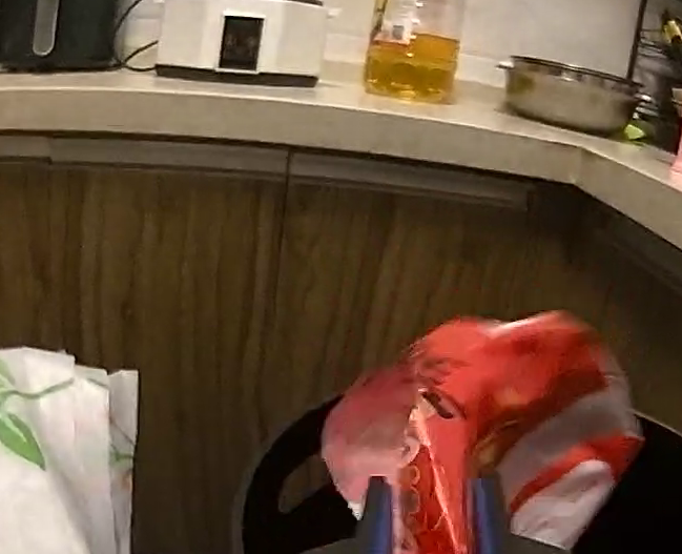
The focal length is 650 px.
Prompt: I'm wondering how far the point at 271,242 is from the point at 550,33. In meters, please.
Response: 0.846

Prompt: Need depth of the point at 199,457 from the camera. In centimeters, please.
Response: 87.5

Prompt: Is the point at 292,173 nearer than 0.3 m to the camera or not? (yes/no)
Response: No

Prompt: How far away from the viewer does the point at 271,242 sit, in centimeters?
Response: 77.6

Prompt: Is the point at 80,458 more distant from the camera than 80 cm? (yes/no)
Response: No

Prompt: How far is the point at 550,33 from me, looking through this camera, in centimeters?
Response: 124.4

